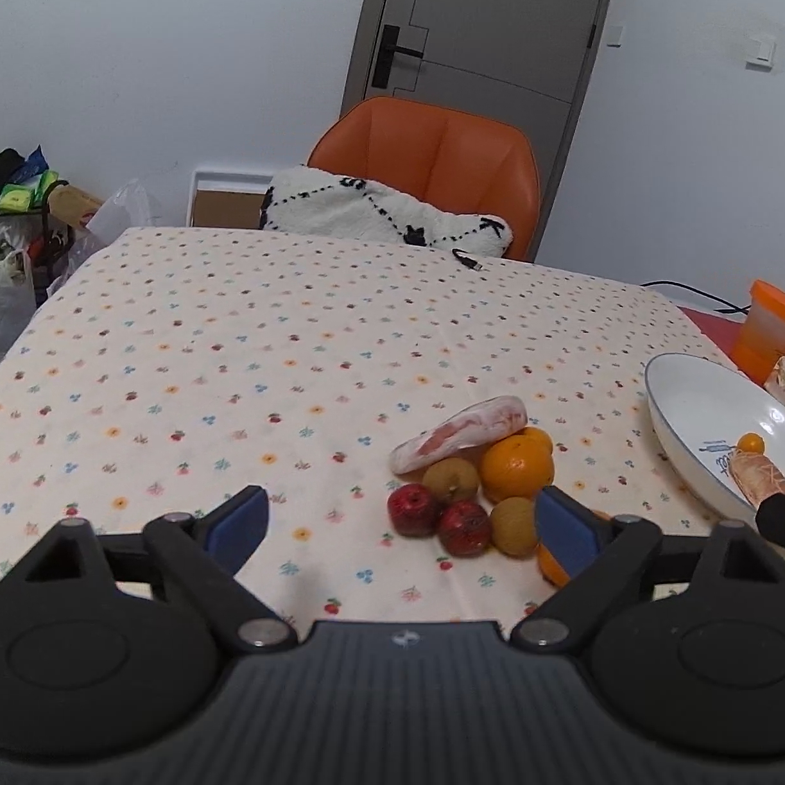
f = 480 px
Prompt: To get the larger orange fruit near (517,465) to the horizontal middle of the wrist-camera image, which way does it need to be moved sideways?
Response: left

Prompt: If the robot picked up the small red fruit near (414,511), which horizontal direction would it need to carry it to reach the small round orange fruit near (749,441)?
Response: right

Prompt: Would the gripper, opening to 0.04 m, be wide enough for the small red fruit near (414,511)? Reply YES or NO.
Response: YES

